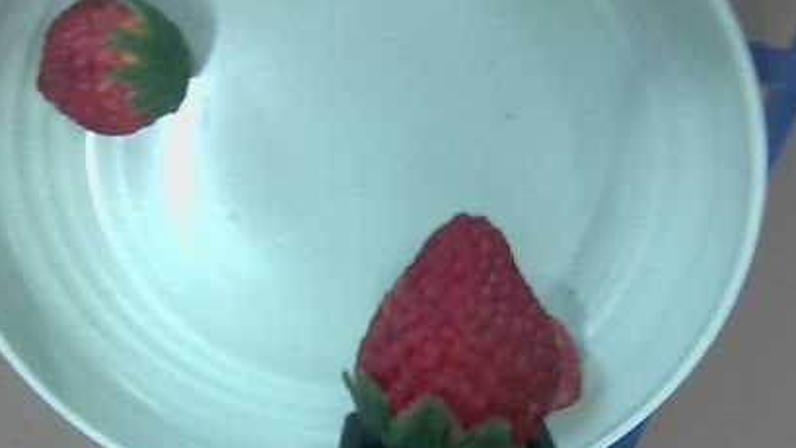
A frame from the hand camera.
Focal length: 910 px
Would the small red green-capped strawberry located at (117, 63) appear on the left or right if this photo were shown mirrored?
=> right
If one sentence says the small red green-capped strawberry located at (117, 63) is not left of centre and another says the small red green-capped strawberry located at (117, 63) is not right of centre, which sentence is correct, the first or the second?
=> the second
